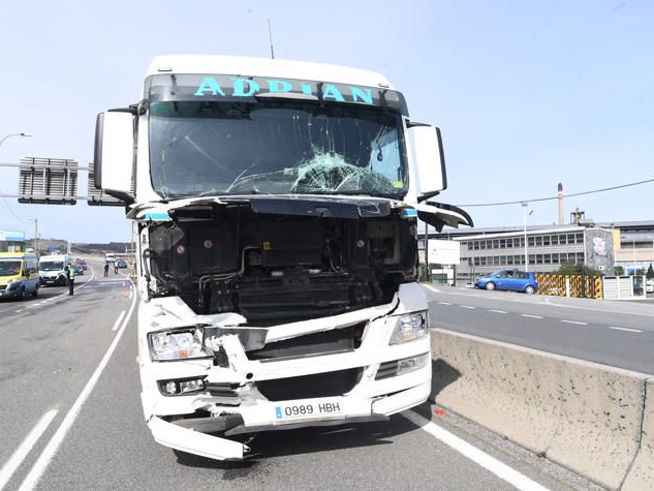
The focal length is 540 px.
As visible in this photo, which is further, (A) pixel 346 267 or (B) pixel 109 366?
(B) pixel 109 366

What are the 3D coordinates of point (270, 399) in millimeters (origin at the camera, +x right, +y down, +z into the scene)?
(-427, 1155, 4044)

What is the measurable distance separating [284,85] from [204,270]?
195cm

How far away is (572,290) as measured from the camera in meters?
37.8

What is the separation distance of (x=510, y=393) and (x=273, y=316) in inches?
84.5

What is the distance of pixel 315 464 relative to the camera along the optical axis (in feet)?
13.6

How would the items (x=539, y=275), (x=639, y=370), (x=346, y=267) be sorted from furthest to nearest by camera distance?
(x=539, y=275) > (x=639, y=370) > (x=346, y=267)

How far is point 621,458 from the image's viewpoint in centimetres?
342

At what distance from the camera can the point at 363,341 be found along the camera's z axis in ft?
14.1

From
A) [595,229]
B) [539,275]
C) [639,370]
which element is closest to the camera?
[639,370]

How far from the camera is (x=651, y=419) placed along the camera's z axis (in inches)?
127

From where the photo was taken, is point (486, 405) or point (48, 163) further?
point (48, 163)

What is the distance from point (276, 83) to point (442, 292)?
3116cm

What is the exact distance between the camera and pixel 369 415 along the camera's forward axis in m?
4.15

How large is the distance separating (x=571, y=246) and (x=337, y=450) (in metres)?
73.3

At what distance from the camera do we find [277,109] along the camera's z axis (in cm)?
497

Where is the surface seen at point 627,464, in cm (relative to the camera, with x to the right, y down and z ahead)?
(185, 135, 335)

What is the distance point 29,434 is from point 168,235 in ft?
8.92

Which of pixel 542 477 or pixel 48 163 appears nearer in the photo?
pixel 542 477

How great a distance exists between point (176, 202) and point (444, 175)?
2.67 m

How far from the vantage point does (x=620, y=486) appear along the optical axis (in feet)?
11.0

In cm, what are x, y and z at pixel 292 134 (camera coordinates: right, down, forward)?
(-31, -102, 495)

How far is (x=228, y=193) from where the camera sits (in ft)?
14.8
